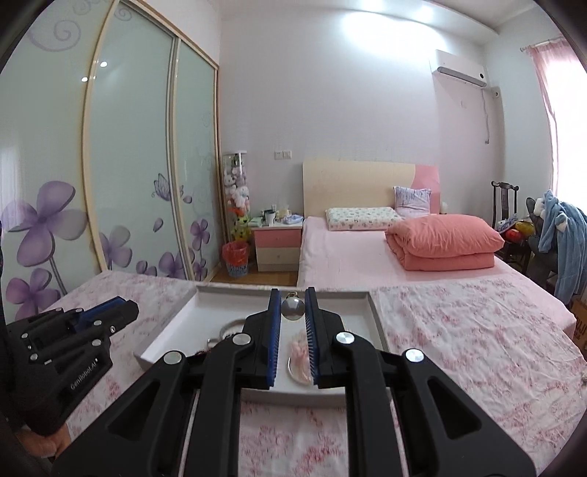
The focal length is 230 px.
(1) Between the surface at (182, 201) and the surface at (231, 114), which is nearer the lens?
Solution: I'd say the surface at (182, 201).
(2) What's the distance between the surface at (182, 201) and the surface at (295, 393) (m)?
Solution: Around 1.69 m, point to point.
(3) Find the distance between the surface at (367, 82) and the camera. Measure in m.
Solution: Close to 1.86 m.
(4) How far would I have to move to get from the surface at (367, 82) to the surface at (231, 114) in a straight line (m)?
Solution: Straight line: 1.47 m.
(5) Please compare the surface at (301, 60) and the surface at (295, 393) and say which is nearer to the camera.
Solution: The surface at (295, 393) is the nearer one.
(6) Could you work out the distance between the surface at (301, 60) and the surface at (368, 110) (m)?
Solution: roughly 0.90 m
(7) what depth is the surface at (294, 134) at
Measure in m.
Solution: That's 2.10 m.
